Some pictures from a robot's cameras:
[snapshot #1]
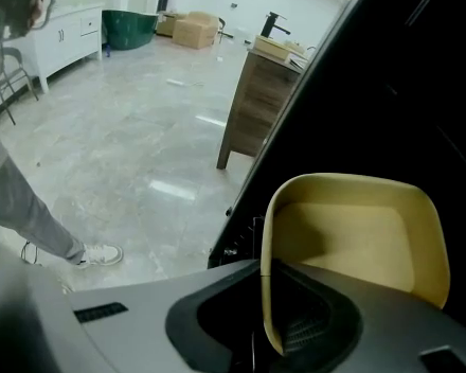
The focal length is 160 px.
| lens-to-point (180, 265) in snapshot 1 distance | 766mm |
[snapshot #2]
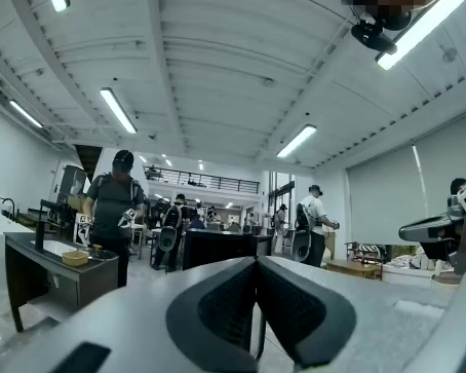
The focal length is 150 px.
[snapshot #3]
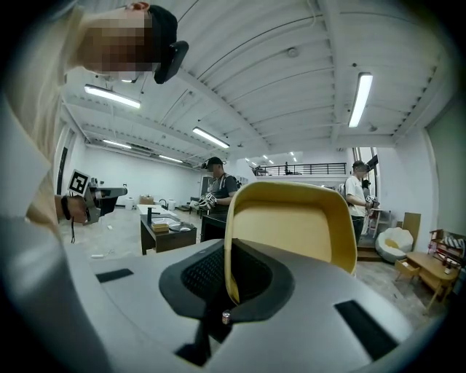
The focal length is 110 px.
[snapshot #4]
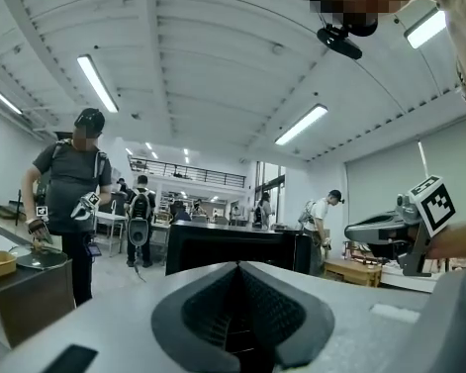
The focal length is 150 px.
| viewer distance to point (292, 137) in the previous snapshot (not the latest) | 2816mm |
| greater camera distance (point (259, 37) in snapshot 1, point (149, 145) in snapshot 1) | point (149, 145) in snapshot 1 |
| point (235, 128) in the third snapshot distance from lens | 2770mm |
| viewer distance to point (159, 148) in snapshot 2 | 4107mm |
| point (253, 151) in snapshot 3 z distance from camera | 4052mm |
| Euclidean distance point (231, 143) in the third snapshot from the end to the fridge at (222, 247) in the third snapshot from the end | 3101mm |
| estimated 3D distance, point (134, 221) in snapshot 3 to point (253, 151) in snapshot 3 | 4931mm |
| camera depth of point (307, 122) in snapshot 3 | 2072mm |
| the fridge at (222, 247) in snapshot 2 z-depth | 927mm |
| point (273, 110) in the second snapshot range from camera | 2375mm |
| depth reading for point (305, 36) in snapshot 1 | 3514mm |
